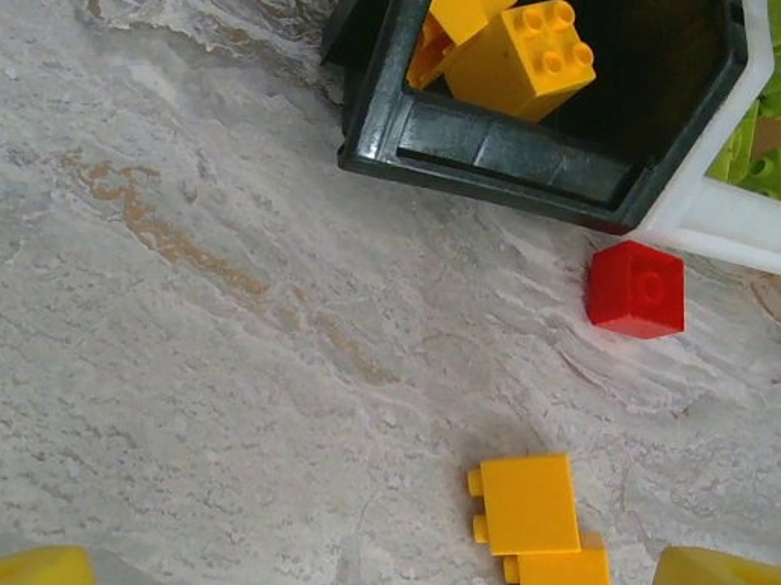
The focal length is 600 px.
**Question:** Suppose the image is rotated 180 degrees. Which of the red lego located at 634,296 or the green lego located at 778,175 would end up nearer the top edge?
**Answer:** the red lego

**Question:** If the red lego located at 634,296 and the green lego located at 778,175 swapped places, which way would the red lego located at 634,296 have to move across the image, right or left?
**Answer:** right

**Question:** Which half of the photo, left or right, would you crop off to get rid of the red lego located at 634,296?
**Answer:** right

**Question:** If the orange-yellow lego located at 526,61 were nudged slightly to the right from the camera's view, would the orange-yellow lego located at 526,61 and the green lego located at 778,175 end up closer together or further apart?
**Answer:** closer together

**Question:** Looking from the bottom of the picture upward, is the red lego located at 634,296 seen earlier than the orange-yellow lego located at 526,61?
**Answer:** yes

